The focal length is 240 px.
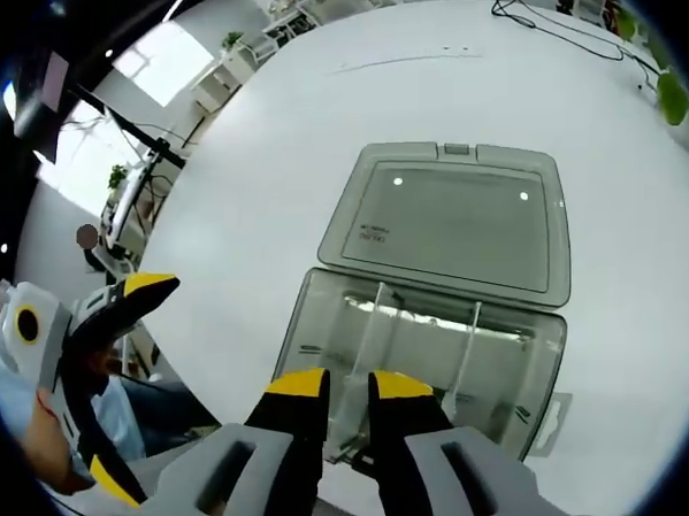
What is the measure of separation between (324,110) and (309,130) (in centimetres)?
4.3

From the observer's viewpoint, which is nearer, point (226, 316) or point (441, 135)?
point (441, 135)

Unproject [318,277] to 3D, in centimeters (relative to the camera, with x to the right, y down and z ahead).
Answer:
(-1.8, 1.3, 16.0)

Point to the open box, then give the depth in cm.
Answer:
(305, 315), 15.7 cm

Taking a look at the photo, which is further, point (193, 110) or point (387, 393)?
point (193, 110)

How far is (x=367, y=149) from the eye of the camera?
0.196 meters

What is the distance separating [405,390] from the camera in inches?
3.36

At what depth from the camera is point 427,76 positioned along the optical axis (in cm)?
25.1

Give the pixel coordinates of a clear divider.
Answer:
(372, 328)

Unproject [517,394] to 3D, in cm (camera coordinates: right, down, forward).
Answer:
(11.1, 8.8, 10.8)

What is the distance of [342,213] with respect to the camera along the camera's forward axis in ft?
0.597

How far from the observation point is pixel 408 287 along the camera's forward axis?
0.437 ft

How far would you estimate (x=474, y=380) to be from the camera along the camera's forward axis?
126 mm

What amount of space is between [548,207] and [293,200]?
9.56 inches

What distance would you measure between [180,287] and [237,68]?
12.457 feet

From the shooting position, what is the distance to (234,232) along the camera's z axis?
297mm

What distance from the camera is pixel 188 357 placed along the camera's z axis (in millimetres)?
264

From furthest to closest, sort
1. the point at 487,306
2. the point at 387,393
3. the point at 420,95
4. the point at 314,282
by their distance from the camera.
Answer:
the point at 420,95 > the point at 314,282 > the point at 487,306 > the point at 387,393

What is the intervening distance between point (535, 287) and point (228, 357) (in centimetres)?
28.1
